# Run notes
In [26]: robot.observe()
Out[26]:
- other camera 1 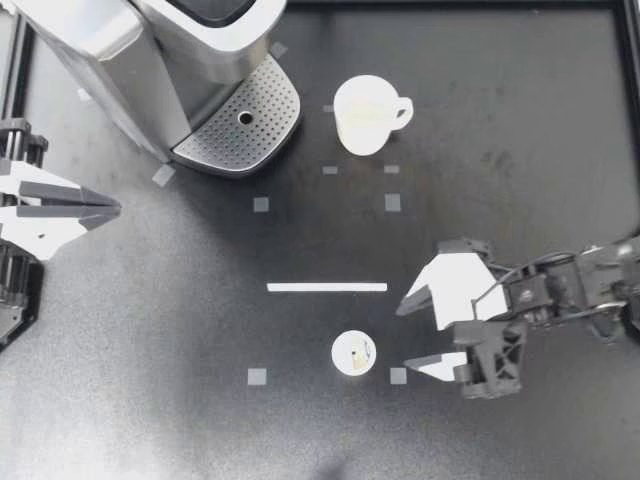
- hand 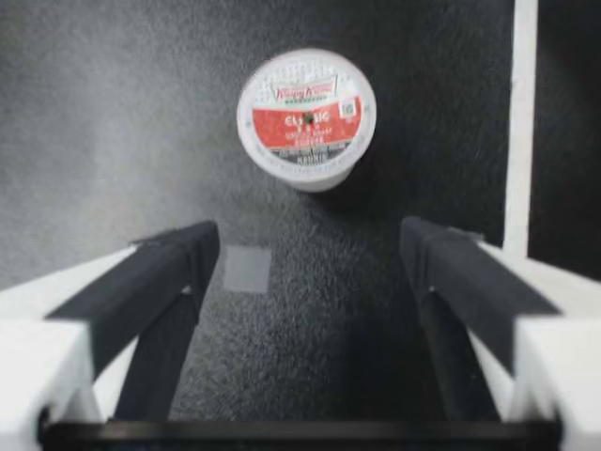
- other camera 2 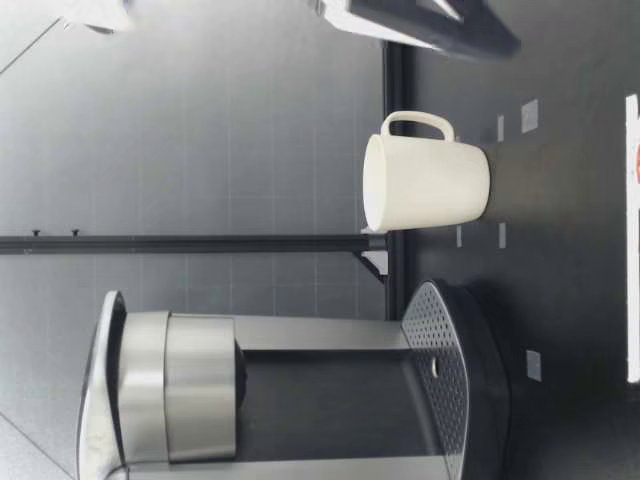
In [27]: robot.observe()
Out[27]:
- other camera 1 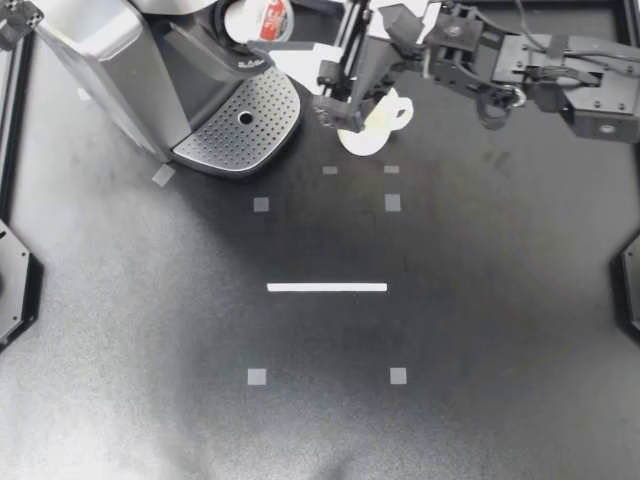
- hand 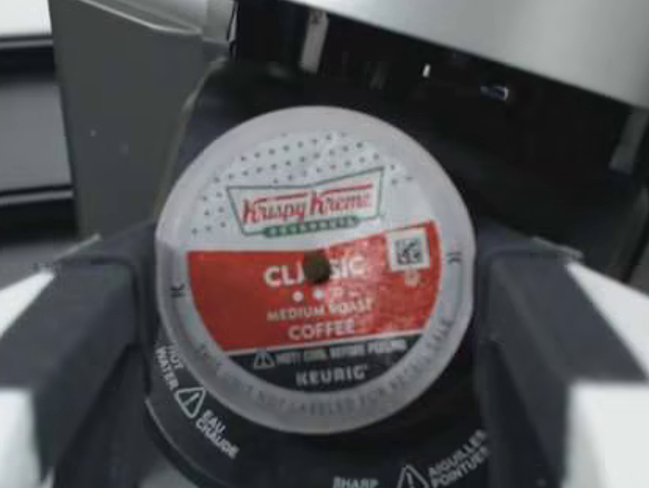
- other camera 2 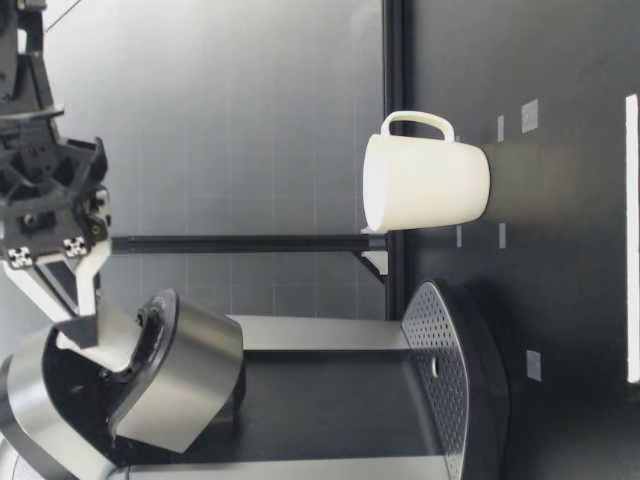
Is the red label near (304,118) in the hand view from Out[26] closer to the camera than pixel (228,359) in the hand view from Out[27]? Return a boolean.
false
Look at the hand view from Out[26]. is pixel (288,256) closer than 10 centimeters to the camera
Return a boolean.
false
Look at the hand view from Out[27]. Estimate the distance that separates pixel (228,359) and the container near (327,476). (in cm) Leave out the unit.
7.3
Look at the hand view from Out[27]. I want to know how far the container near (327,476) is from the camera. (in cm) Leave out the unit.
18.5
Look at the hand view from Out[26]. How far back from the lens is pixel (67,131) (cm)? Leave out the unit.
26.2
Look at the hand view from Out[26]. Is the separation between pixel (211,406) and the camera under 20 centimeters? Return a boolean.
false
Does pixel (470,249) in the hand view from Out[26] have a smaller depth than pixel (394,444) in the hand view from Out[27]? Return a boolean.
true
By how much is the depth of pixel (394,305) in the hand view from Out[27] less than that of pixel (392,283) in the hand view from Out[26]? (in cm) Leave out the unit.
12.1
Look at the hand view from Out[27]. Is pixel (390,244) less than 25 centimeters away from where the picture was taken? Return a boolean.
true
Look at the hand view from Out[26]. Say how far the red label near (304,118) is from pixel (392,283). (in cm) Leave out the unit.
7.4
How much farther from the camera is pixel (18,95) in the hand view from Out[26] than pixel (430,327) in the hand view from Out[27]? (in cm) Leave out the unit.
15.1
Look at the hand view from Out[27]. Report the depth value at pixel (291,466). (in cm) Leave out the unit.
18.6
